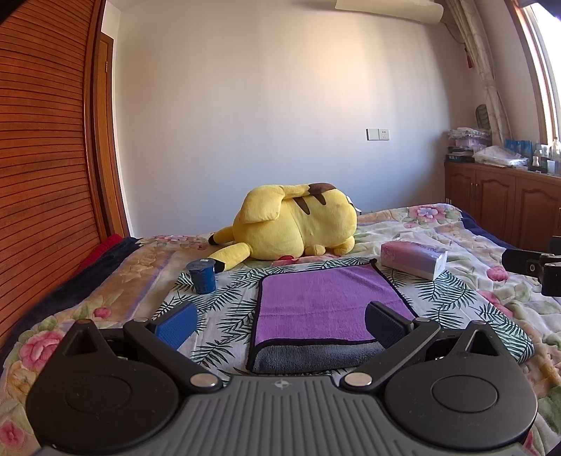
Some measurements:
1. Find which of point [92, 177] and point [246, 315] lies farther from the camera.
point [92, 177]
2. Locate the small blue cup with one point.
[202, 277]
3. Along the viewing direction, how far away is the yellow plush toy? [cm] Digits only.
74.9
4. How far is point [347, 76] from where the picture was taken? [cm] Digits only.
149.1
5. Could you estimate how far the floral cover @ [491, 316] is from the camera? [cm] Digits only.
34.9
